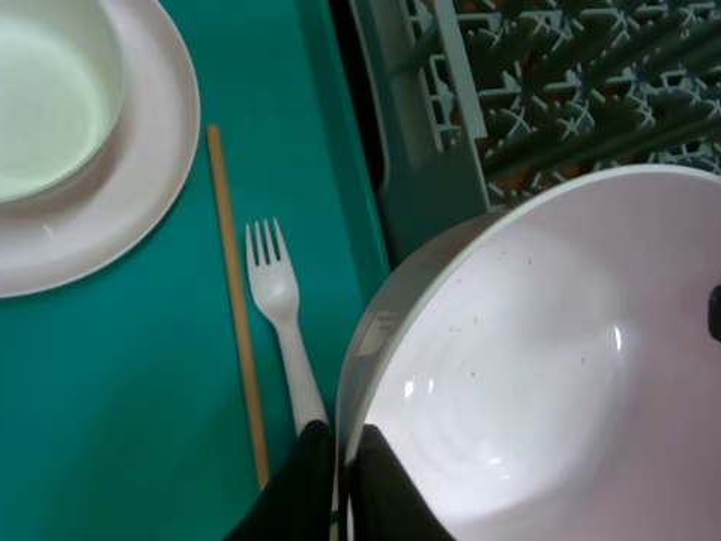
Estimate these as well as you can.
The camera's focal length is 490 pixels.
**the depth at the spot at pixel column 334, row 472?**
3.1 in

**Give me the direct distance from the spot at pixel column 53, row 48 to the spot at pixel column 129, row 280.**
4.9 in

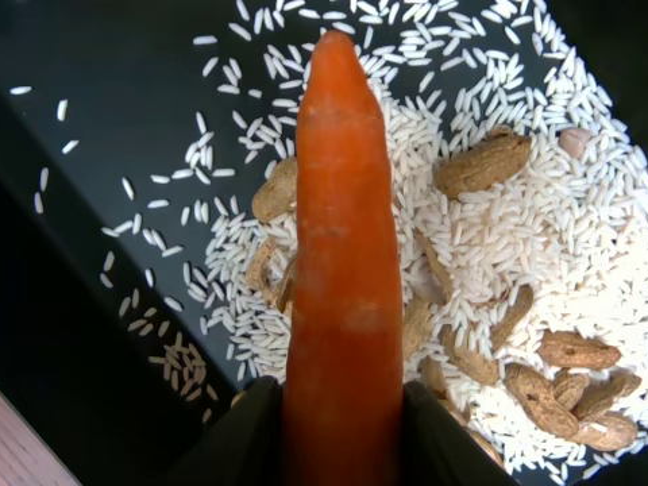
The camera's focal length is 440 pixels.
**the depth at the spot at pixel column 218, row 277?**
5.7 in

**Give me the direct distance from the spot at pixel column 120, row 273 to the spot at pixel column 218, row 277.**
1.3 in

